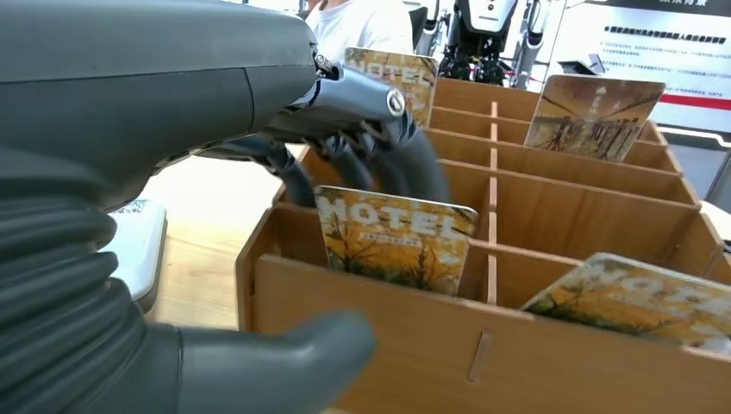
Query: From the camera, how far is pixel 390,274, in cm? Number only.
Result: 15.3
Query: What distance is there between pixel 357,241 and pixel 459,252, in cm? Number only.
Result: 3.8
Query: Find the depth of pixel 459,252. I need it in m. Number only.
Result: 0.133
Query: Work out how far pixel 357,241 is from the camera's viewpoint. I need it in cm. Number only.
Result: 14.3
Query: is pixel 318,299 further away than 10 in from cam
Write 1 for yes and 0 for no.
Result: 0
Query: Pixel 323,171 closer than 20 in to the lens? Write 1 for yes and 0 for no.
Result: 1
